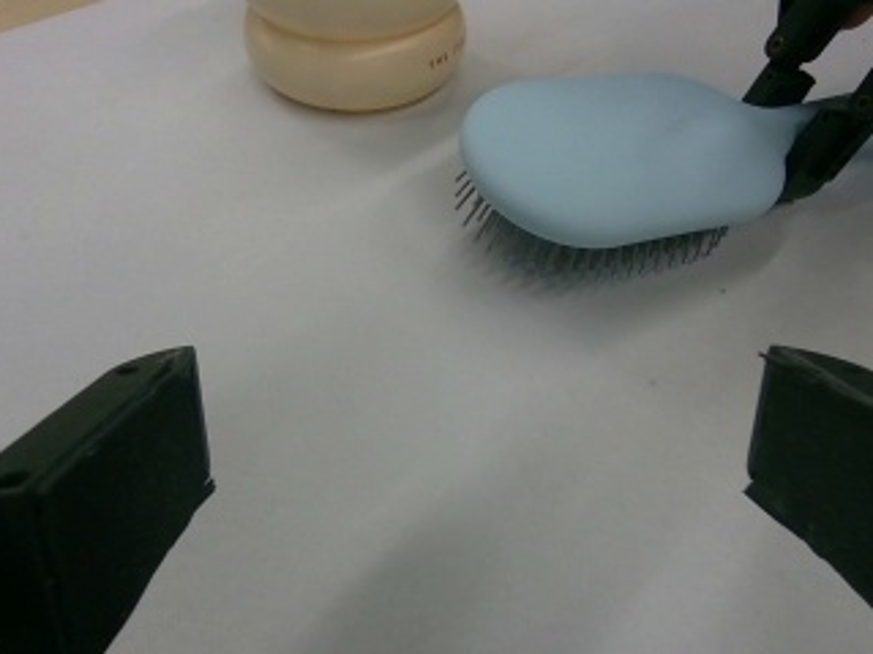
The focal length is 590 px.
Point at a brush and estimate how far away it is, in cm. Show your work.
Location: (620, 164)
Opposite edges: (459, 175), (784, 175)
Size in the image = 784 - 459 = 325 px
Actual size ≈ 11.2 cm
Distance from the camera = focal length * actual size / size in the image = 590 * 11.2 / 325 = 20.3 cm
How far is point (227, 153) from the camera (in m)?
0.25
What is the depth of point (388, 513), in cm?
15.6
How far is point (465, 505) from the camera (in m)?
0.16
